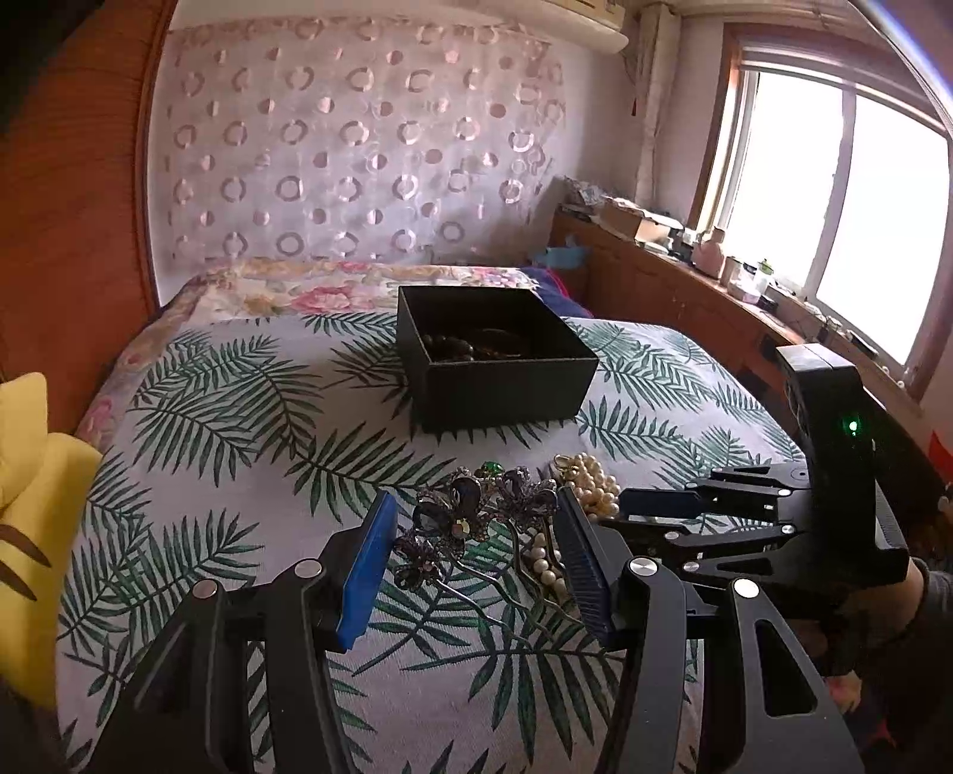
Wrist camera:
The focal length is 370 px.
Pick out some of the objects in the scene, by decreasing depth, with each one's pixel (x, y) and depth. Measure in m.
1. cardboard box: [622, 215]; 1.603 m
2. floral bedspread: [250, 287]; 0.991 m
3. black square box: [552, 383]; 0.254 m
4. pearl bead necklace: [597, 492]; 0.211 m
5. floral bedspread: [233, 458]; 0.198 m

